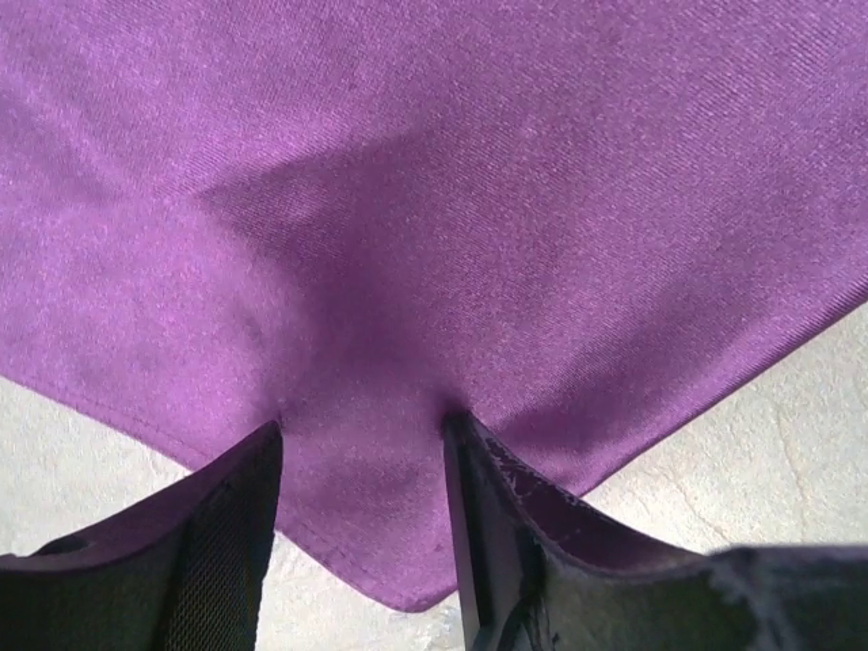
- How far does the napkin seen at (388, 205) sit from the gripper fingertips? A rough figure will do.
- approx. 0.06 meters
